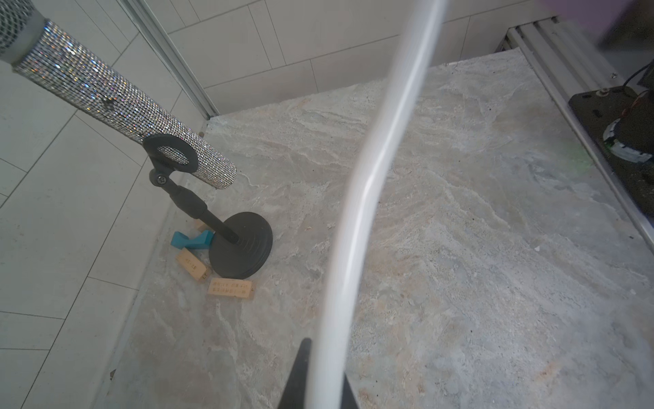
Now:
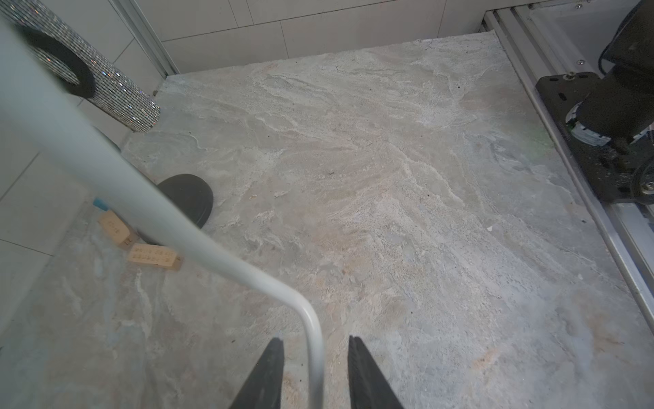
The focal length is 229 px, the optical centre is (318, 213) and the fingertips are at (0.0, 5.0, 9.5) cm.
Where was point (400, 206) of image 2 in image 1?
[447, 230]
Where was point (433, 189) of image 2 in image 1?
[477, 213]
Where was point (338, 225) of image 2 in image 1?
[391, 252]
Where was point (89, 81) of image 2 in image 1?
[195, 159]
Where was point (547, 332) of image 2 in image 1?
[605, 345]
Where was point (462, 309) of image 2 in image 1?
[519, 326]
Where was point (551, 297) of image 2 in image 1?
[605, 312]
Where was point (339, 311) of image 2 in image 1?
[403, 332]
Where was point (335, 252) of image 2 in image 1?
[392, 277]
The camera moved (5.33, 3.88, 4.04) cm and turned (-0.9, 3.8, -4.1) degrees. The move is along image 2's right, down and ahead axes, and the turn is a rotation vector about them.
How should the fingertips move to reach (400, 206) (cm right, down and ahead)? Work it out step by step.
In image 1: (447, 230)
Lens distortion: small
Corrected for the turn = (447, 230) rotated by (0.9, -3.8, 4.1) degrees = (426, 234)
Shift in y = 234 - 206 = 28 px
Pixels from centre = 234 - 213 = 21 px
Depth = (focal length * move down - pixels from centre * move ahead) / shift = (229 * 3.88 - 21 * 4.04) / 28 = (888.52 - 84.84) / 28 = 803.68 / 28 = 28.7 cm
Right of the camera = (x - centre x) * depth / focal length = (400 - 318) * 28.7 / 229 = 10.3 cm
Down from the camera = (y - centre y) * depth / focal length = (206 - 213) * 28.7 / 229 = -0.9 cm
Offset = (right, down, depth) - fingertips = (10.3, -0.9, 28.7) - (0.0, 5.0, 9.5) = (10.3, -5.9, 19.2) cm
If I closed now, would that point be between the fingertips? no
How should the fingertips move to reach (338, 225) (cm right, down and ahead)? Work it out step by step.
In image 1: (391, 252)
Lens distortion: small
Corrected for the turn = (391, 252) rotated by (0.9, -3.8, 4.1) degrees = (372, 252)
Shift in x = 372 - 338 = 34 px
Pixels from centre = 372 - 318 = 54 px
Depth = (focal length * move right - pixels from centre * move ahead) / shift = (229 * 5.33 - 54 * 4.04) / 34 = (1220.57 - 218.16) / 34 = 1002.41 / 34 = 29.5 cm
Right of the camera = (x - centre x) * depth / focal length = (338 - 318) * 29.5 / 229 = 2.6 cm
Down from the camera = (y - centre y) * depth / focal length = (225 - 213) * 29.5 / 229 = 1.5 cm
Offset = (right, down, depth) - fingertips = (2.6, 1.5, 29.5) - (0.0, 5.0, 9.5) = (2.6, -3.5, 20.0) cm
If I closed now, would that point be between the fingertips? no
